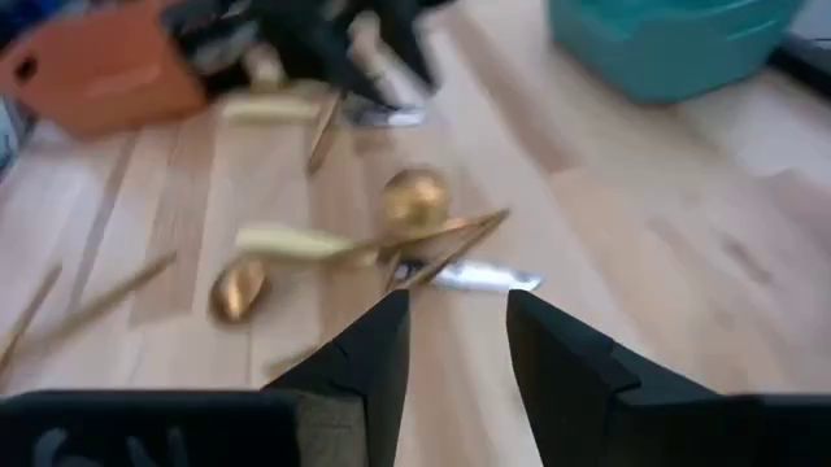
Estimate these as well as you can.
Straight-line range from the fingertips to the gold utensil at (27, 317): 35.0 cm.
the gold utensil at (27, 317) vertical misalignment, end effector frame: Down by 10.5 cm.
